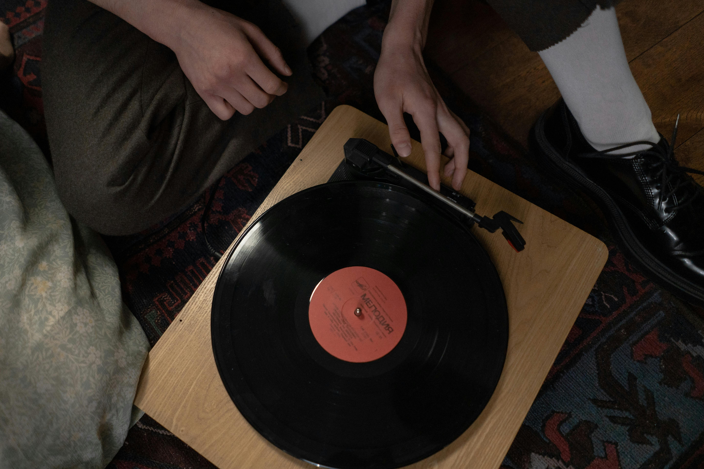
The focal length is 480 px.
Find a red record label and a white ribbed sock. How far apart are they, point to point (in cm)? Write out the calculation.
Red record label: at (357, 314), depth: about 47.2 cm
White ribbed sock: at (601, 84), depth: about 51.4 cm
Offset in the image plane: about 35.7 cm
Depth offset = 51.4 - 47.2 = 4.2 cm
Distance = sqrt(offset in the image plane^2 + depth offset^2) = sqrt(35.7^2 + 4.2^2) = 35.9 cm
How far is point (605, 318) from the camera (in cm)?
66.9
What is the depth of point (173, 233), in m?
0.699
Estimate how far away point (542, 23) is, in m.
0.442
